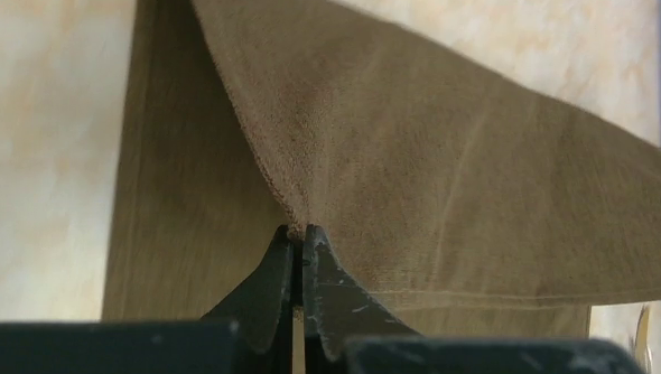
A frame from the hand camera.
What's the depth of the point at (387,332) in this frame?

Approx. 8.0 centimetres

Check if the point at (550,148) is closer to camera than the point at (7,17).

No

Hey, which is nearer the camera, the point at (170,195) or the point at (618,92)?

The point at (170,195)

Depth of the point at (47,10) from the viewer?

Approx. 19.5 centimetres

